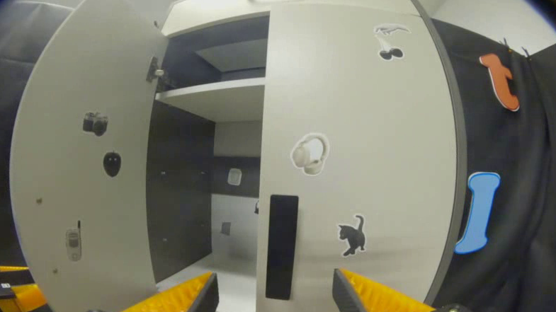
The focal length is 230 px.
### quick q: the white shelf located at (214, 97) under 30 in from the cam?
Yes.

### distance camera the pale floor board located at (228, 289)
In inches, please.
16.7 in.

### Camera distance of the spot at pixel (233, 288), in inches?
16.9 in.

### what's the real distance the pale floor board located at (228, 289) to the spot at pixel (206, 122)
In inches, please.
19.3 in.

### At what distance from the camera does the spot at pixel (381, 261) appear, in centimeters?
23.3 cm.

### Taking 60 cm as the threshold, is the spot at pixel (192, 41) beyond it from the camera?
No.

